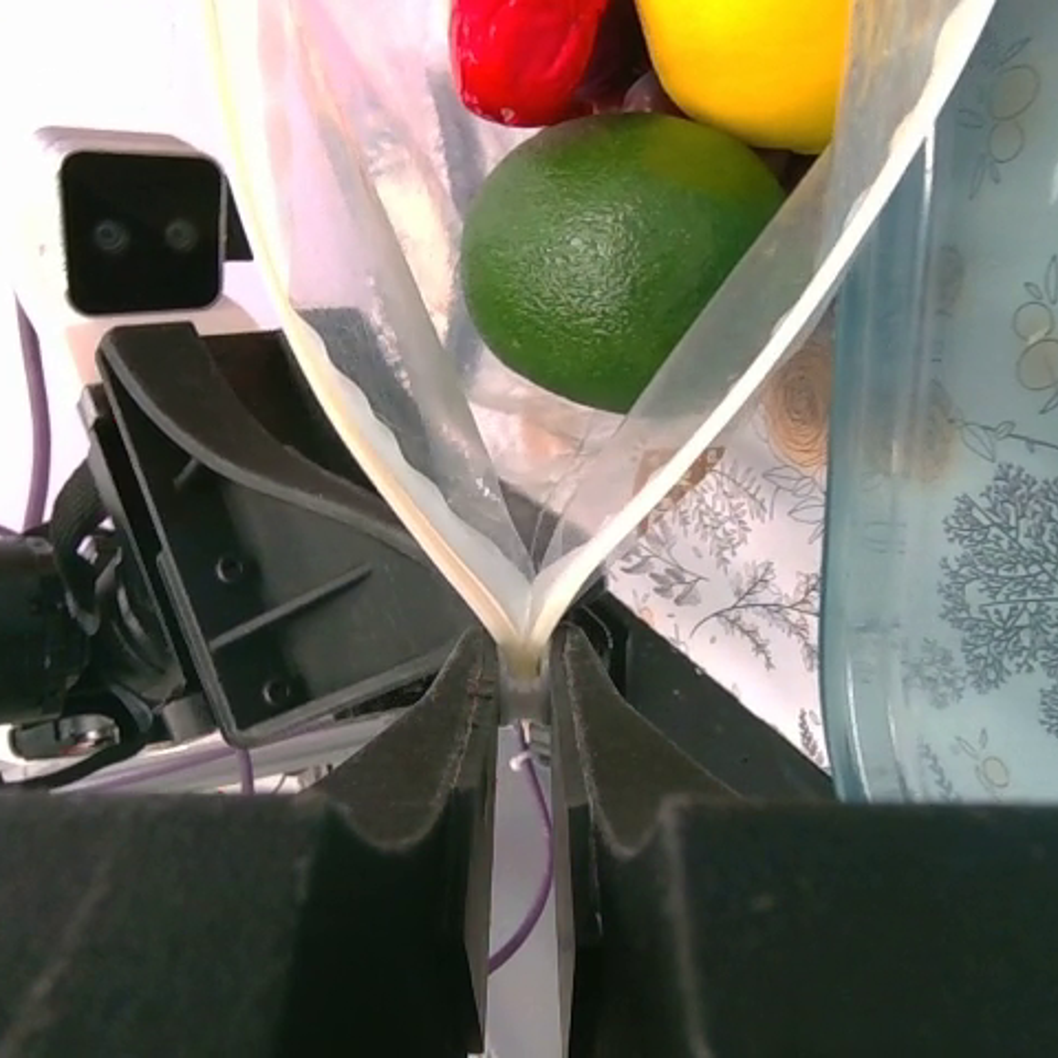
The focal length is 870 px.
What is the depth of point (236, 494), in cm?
19.3
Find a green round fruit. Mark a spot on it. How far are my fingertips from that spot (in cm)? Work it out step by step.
Where the fingertips would meet: at (528, 650), depth ~ 14.9 cm
Green round fruit: at (607, 230), depth ~ 17.3 cm
Forward = object depth - fingertip depth = 17.3 - 14.9 = 2.4 cm
Right of the fingertips ~ 1.6 cm
Down from the fingertips ~ -8.1 cm
Distance = sqrt(forward**2 + right**2 + down**2) = sqrt(2.4**2 + 1.6**2 + (-8.1)**2) = 8.6 cm
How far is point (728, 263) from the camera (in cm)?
17.2
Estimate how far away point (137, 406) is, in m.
0.194
